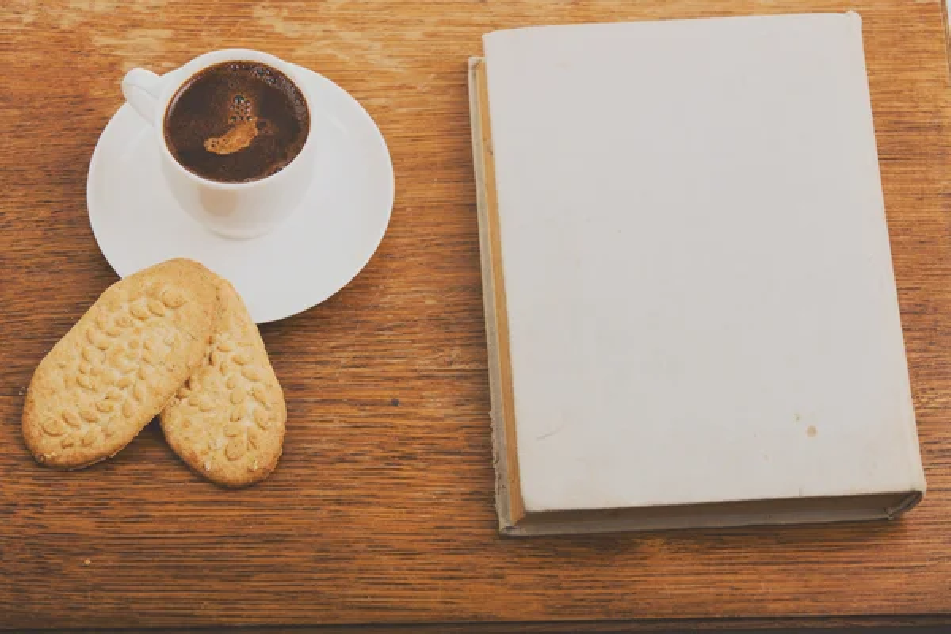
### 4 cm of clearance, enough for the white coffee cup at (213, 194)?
no

